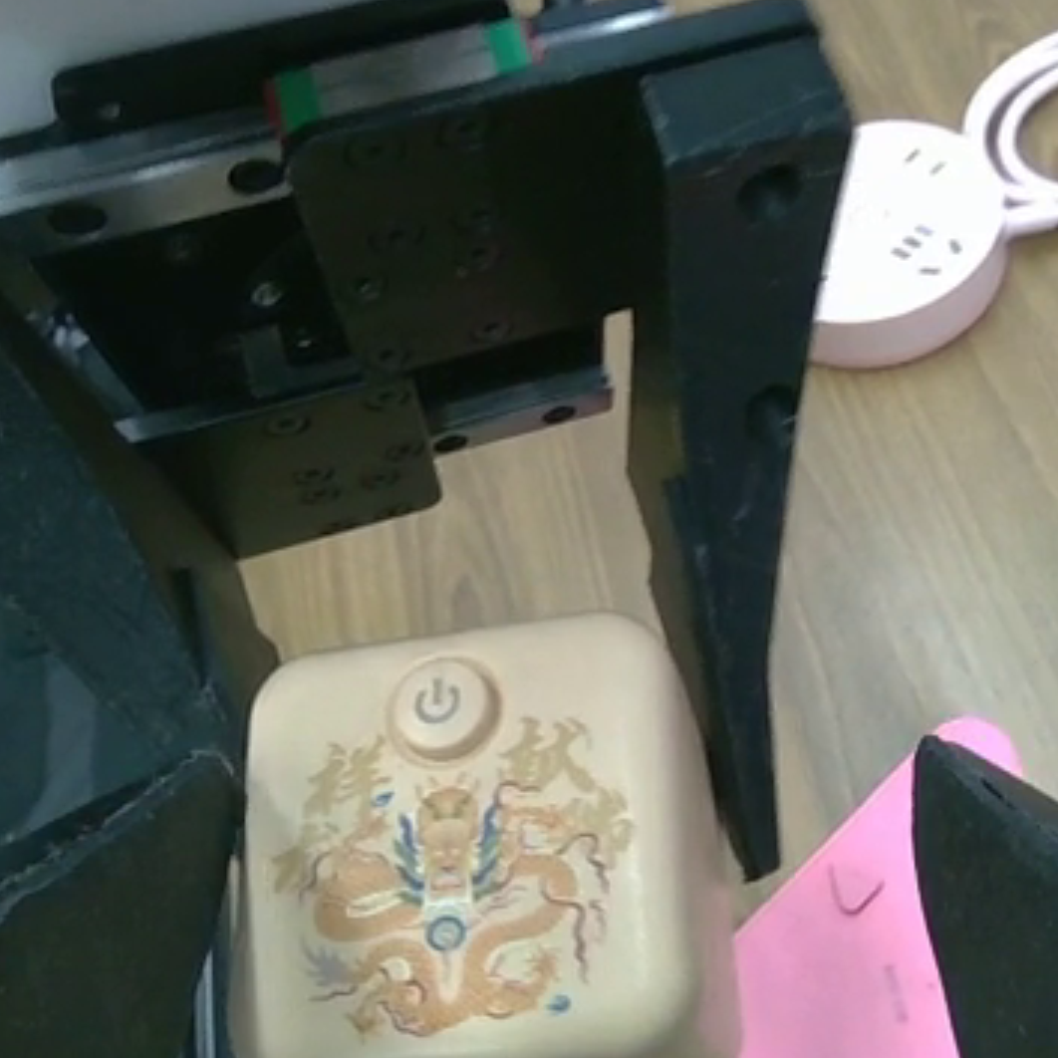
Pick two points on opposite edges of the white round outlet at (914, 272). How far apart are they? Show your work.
True size ≈ 9.7 cm
Opposite edges: (894, 366), (945, 129)
Apparent size = √((945 − 894)² + (366 − 129)²) = 242 px
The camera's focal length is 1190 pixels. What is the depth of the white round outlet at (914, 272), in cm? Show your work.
Distance from the camera = focal length × true size ÷ apparent size = 1190 × 9.7 ÷ 242 = 47.7 cm
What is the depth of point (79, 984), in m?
0.11
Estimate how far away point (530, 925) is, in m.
0.14
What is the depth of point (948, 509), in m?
0.42
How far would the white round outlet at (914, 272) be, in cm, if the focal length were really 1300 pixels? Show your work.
Distance from the camera = focal length × true size ÷ apparent size = 1300 × 9.7 ÷ 242 = 52.1 cm
